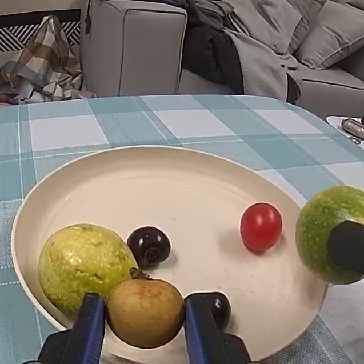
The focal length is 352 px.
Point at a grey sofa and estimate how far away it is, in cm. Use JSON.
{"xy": [135, 46], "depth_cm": 87.0}
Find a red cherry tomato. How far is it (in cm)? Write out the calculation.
Location: (261, 228)
Edges: (243, 244), (278, 210)
Size in pixels = √((278 - 243)² + (244 - 210)²) = 49 px
True size ≈ 3.3 cm
Distance = focal length · true size / size in pixels = 352 · 3.3 / 49 = 23.7 cm
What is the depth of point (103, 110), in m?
0.413
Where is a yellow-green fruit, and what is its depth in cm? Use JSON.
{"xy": [83, 275], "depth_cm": 15.2}
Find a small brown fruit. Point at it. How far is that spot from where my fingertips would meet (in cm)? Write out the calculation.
Where the fingertips would meet: pixel (143, 304), depth ≈ 13.1 cm
Small brown fruit: pixel (146, 315), depth ≈ 11.3 cm
Ahead = object depth - fingertip depth = 11.3 - 13.1 = -1.8 cm
Right of the fingertips ≈ 0.1 cm
Down from the fingertips ≈ -0.1 cm
Distance = √(ahead² + right² + down²) = √((-1.8)² + 0.1² + (-0.1)²) = 1.8 cm
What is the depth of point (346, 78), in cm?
127.4
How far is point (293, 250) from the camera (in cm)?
22.8
